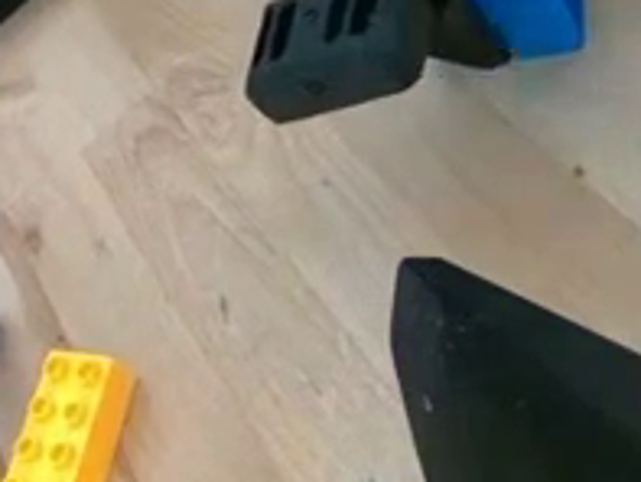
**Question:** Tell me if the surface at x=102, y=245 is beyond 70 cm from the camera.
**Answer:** no

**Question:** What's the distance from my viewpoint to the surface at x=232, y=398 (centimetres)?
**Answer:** 39.2 cm

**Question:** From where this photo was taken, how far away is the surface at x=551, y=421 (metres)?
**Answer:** 0.083 m

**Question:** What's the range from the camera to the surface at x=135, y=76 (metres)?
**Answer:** 0.496 m

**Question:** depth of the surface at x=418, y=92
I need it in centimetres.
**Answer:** 42.4 cm

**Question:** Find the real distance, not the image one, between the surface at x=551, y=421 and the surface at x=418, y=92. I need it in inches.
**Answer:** 13.7 in

